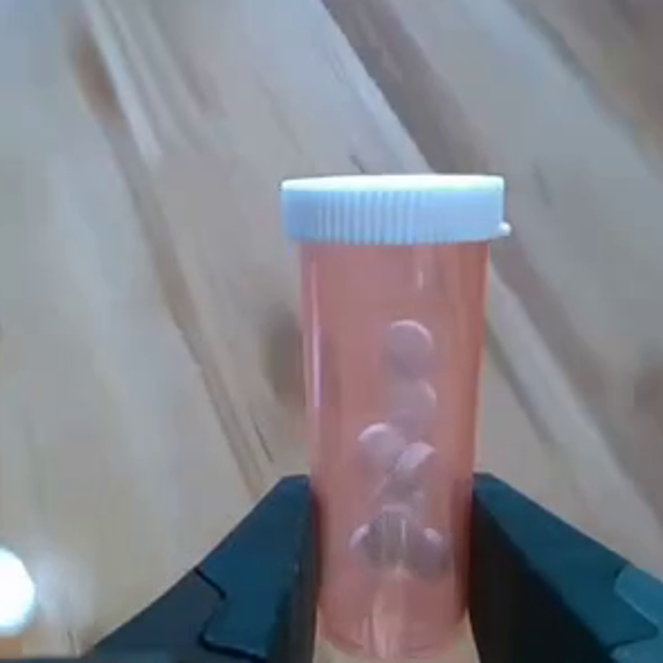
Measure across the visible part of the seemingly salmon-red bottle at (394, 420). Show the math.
Actual size: about 6.1 cm
Endpoints: (394, 176), (394, 657)
Size in the image = 657 - 176 = 481 px
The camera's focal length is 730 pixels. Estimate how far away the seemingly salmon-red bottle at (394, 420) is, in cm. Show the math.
Distance = focal length * actual size / size in the image = 730 * 6.1 / 481 = 9.3 cm
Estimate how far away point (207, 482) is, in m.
0.225
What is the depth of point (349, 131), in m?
0.225
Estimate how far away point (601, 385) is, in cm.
16.9
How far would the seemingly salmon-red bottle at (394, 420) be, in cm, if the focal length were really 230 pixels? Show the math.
Distance = focal length * actual size / size in the image = 230 * 6.1 / 481 = 2.9 cm
